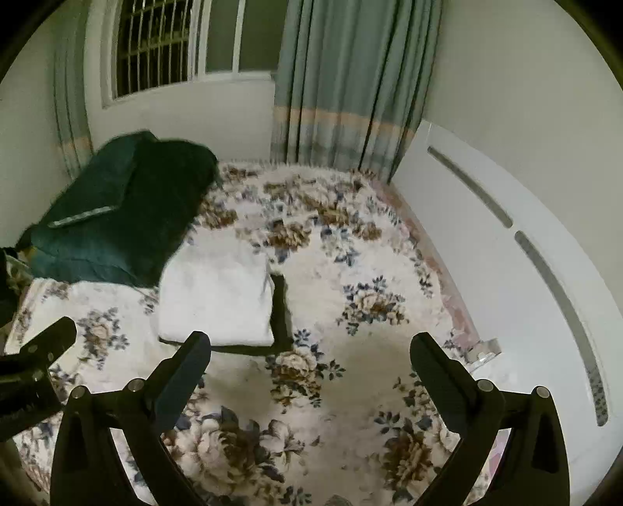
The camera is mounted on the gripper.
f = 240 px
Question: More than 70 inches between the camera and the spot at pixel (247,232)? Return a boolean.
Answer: false

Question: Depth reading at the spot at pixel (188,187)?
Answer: Maybe 32.6 inches.

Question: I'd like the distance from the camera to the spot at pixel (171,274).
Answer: It's roughly 19.3 inches from the lens.

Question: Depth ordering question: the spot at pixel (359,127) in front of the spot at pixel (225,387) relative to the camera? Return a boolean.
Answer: false

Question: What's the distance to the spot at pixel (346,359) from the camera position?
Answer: Somewhere near 22.7 inches.

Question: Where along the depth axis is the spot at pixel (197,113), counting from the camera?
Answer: Maybe 47.5 inches.

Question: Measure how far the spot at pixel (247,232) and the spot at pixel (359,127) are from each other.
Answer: Approximately 39.5 inches.

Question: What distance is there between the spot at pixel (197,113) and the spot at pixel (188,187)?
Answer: Approximately 32.1 inches.

